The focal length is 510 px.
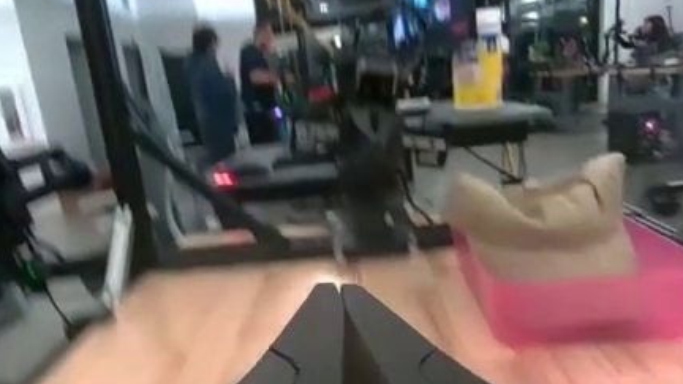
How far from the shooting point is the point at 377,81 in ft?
2.039

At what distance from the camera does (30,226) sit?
2.658 feet

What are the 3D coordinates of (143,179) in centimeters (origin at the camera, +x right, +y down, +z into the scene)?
(-30.3, -1.9, 75.7)

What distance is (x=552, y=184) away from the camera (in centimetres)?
59.9

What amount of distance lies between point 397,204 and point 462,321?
0.267m

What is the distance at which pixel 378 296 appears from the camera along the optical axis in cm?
62.4

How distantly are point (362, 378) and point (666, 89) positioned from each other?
5.586 metres

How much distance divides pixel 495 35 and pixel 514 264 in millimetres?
797

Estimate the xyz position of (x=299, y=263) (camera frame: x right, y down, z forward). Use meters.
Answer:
(-0.064, 0.107, 0.763)

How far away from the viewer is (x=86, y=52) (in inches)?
27.67

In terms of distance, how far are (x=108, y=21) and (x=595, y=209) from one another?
2.151 ft

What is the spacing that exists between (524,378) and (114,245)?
57.6 centimetres

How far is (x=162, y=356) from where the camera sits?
1.708 ft

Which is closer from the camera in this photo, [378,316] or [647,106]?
[378,316]

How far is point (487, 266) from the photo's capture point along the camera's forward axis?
0.534 meters

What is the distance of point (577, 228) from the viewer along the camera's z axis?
1.712 feet

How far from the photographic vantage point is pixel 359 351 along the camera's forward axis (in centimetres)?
8.1

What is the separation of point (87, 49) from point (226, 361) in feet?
1.598

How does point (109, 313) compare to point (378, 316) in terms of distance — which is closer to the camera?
point (378, 316)

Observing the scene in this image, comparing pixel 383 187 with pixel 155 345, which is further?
pixel 383 187

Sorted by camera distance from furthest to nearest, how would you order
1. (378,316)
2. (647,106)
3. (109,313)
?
(647,106), (109,313), (378,316)

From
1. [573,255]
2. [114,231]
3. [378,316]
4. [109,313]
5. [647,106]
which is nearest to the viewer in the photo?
[378,316]

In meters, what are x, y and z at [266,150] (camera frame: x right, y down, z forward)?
(-0.211, -0.113, 1.417)
